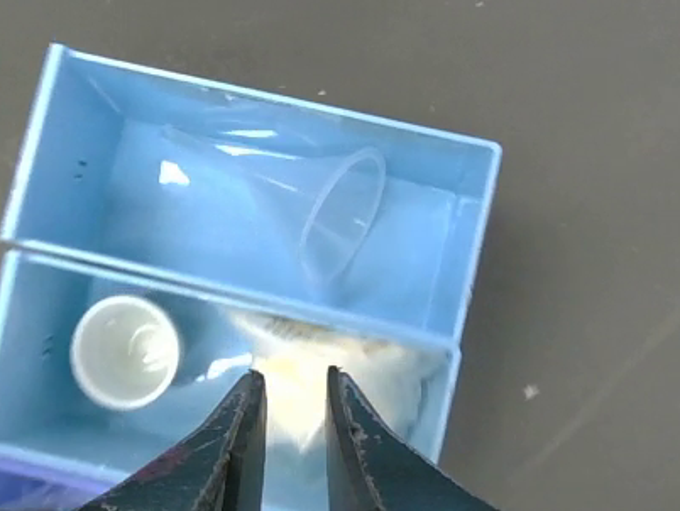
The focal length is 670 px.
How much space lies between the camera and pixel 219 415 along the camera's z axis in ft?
0.373

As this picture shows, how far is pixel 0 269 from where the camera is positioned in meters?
0.308

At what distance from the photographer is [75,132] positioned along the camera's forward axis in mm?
262

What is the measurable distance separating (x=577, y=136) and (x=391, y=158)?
0.094 m

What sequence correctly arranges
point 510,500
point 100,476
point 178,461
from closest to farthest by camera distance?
1. point 178,461
2. point 100,476
3. point 510,500

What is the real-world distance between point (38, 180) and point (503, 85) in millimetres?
206

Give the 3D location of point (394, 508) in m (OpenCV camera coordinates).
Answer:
(0.006, 0.030, 0.076)

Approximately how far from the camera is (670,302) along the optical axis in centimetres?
30.7

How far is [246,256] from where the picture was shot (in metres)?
0.306

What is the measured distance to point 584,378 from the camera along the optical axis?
305 mm

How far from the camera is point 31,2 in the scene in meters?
0.316

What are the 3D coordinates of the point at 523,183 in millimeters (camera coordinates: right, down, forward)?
(84, -33, 310)

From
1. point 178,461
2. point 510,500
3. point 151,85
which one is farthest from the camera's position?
point 510,500

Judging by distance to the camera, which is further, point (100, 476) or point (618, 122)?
point (618, 122)

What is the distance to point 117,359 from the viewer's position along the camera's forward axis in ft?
0.888

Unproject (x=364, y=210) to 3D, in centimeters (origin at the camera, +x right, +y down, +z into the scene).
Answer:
(1.1, -2.0, 30.8)

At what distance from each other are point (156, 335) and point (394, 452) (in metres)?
0.193

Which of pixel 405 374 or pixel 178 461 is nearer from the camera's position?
pixel 178 461

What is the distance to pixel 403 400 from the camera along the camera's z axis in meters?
0.269

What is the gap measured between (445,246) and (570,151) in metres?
0.072

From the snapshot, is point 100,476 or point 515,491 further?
point 515,491

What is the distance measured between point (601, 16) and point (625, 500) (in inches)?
8.76

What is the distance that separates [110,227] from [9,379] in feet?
0.295
